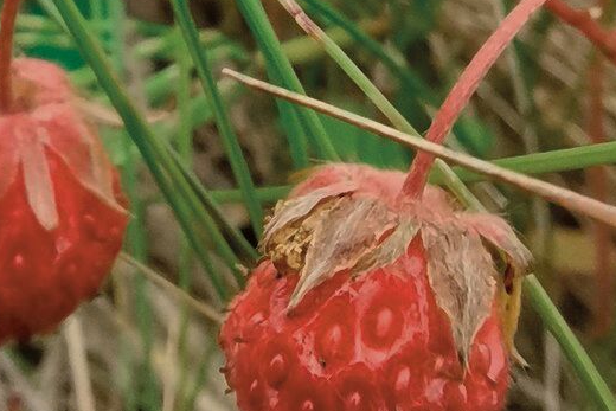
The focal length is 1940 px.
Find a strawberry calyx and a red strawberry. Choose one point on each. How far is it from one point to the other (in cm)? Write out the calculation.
Strawberry calyx: pixel (386, 235), depth ~ 8.5 cm
Red strawberry: pixel (373, 329), depth ~ 8.4 cm
Gap across the image ~ 0.4 cm
Depth gap = 8.5 - 8.4 = 0.1 cm
Straight-line distance = sqrt(gap across the image**2 + depth gap**2) = sqrt(0.4**2 + 0.1**2) = 0.4 cm
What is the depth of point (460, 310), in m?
0.08
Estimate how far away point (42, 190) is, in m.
0.10
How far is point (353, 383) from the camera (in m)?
0.08
